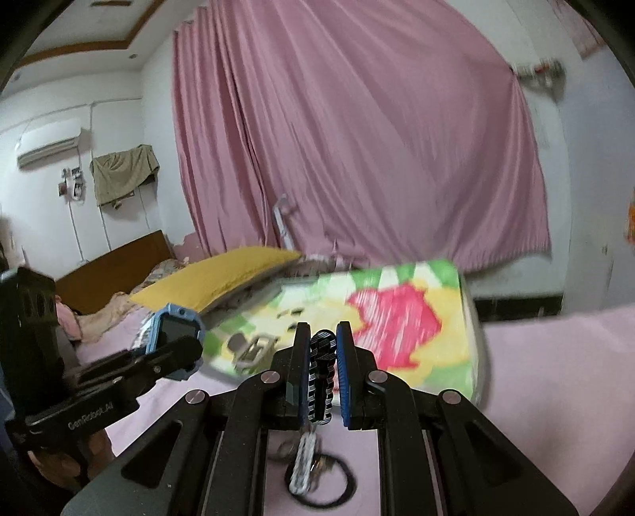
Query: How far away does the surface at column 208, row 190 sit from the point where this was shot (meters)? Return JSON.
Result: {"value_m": 1.7}
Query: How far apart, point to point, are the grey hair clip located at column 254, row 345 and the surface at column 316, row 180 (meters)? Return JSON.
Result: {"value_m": 1.2}
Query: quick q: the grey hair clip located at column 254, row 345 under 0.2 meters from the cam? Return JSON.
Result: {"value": false}
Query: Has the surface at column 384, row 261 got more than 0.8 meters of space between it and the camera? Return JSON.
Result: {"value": true}
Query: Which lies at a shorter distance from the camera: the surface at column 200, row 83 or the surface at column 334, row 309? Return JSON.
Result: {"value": "surface at column 334, row 309"}
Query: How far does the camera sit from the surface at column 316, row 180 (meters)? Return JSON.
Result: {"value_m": 1.3}
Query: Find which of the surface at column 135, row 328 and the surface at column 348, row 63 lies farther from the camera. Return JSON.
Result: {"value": "surface at column 135, row 328"}
